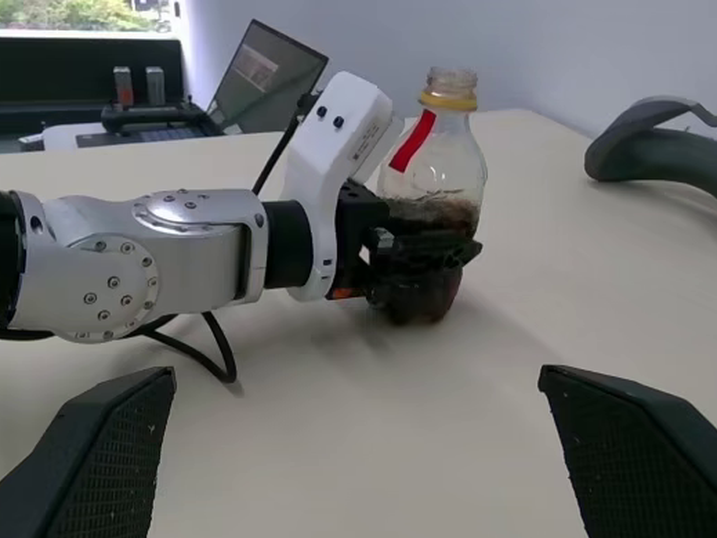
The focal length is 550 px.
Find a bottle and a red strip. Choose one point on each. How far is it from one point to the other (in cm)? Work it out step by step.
Bottle: pixel (431, 176), depth ≈ 32.7 cm
Red strip: pixel (416, 138), depth ≈ 32.4 cm
Offset across the image ≈ 2.4 cm
Depth offset = 32.7 - 32.4 = 0.3 cm
Total distance = sqrt(offset across the image^2 + depth offset^2) = sqrt(2.4^2 + 0.3^2) = 2.4 cm
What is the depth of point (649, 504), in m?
0.072
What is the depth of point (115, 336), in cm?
26.3
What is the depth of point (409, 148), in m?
0.327
